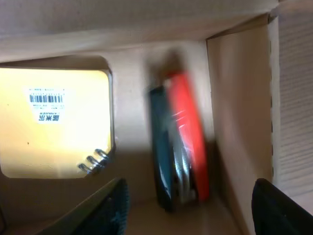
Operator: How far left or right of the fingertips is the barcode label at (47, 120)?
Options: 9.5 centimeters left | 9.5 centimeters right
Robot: 9.5 centimeters left
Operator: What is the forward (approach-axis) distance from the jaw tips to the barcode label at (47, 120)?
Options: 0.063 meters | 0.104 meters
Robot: 0.063 meters
